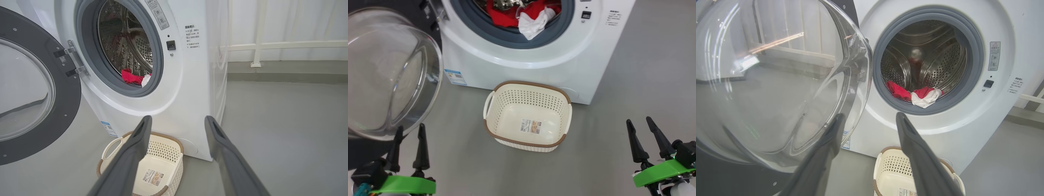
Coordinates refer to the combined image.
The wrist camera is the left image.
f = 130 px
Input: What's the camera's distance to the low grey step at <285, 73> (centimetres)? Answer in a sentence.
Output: I'd say 83.9 cm.
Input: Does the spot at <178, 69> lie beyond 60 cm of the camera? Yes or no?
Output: no
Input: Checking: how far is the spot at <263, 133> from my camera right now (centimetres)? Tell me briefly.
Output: Around 58.5 cm.
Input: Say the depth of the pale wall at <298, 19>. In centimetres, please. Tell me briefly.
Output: Looks like 79.9 cm.
